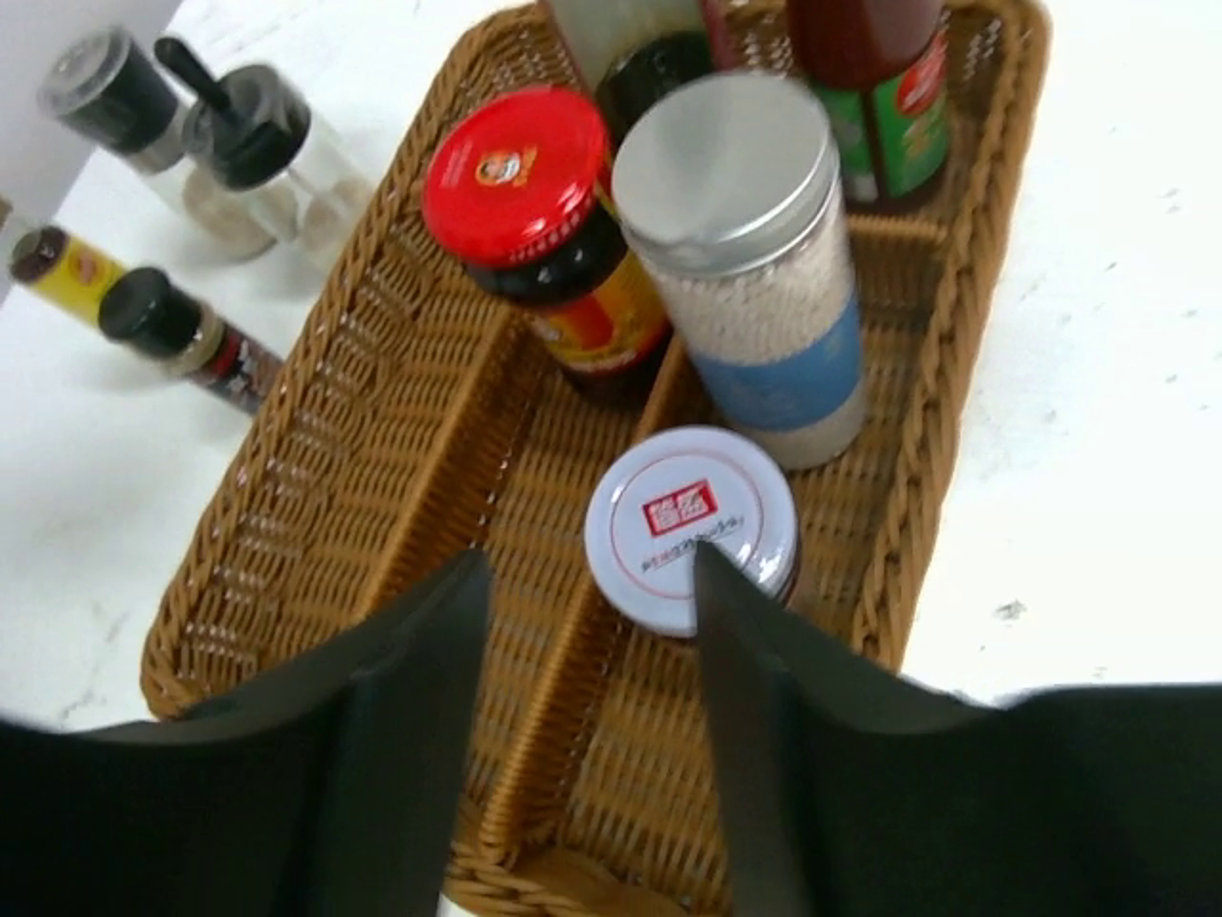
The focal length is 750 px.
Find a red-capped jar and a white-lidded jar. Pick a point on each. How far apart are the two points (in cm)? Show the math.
Red-capped jar: at (520, 176), depth ≈ 23.7 cm
White-lidded jar: at (690, 486), depth ≈ 22.0 cm
Gap across the image ≈ 11.0 cm
Depth gap = 23.7 − 22.0 = 1.7 cm
Total distance = √(gap across the image² + depth gap²) = √(11.0² + 1.7²) = 11.1 cm
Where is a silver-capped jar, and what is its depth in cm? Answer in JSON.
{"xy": [728, 172], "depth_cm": 19.0}
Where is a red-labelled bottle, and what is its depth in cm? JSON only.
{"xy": [871, 56], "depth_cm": 25.8}
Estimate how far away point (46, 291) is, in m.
0.394
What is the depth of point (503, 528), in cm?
34.6
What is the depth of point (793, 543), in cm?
20.8
